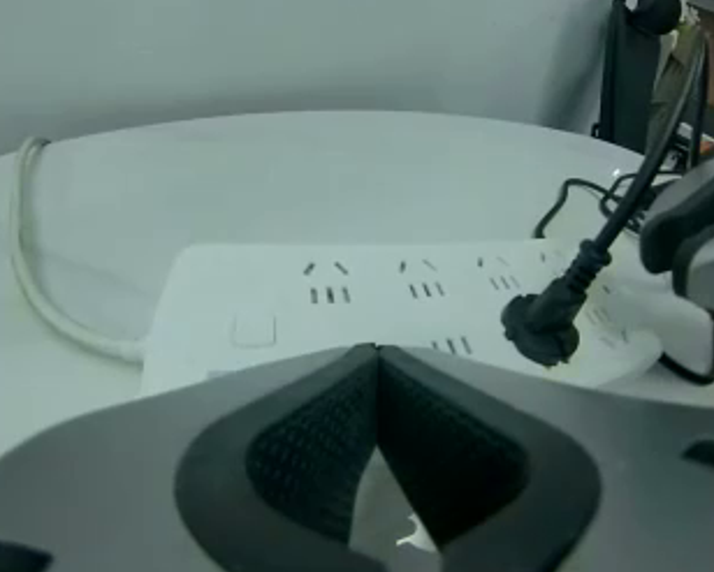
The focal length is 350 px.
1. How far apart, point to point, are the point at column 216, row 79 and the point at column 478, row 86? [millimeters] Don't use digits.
four hundred forty millimetres
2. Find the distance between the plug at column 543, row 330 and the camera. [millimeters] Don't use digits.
one hundred forty-four millimetres
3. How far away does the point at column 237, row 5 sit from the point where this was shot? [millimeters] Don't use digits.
two hundred forty-two millimetres
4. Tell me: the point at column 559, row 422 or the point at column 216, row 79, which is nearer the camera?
the point at column 559, row 422
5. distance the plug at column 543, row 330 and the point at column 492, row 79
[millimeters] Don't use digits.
five hundred fifty-eight millimetres
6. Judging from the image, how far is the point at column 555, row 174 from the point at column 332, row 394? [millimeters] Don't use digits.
three hundred fifty-six millimetres
